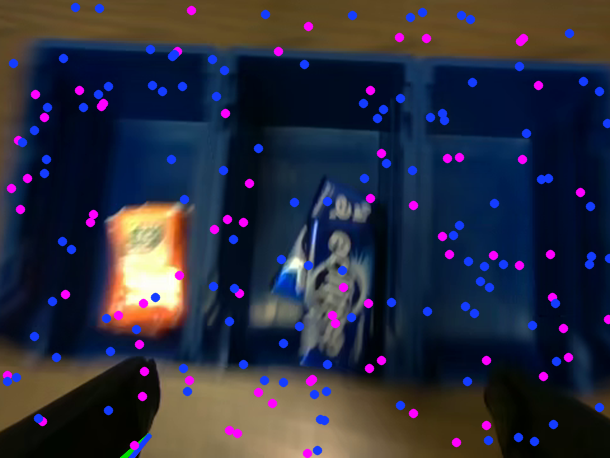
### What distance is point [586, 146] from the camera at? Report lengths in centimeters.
21.0

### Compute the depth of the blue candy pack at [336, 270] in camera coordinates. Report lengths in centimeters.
24.0

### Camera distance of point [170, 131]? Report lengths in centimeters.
29.2

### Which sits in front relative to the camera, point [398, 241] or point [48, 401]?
point [398, 241]

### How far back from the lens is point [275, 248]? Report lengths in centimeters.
27.3

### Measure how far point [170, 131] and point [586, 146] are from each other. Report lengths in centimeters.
25.5

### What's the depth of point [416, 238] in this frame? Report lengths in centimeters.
19.5

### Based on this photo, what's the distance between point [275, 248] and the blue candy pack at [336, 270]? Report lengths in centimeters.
5.1

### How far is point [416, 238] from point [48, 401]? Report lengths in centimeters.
24.8

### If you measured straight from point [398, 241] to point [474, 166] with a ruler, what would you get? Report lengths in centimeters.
11.4

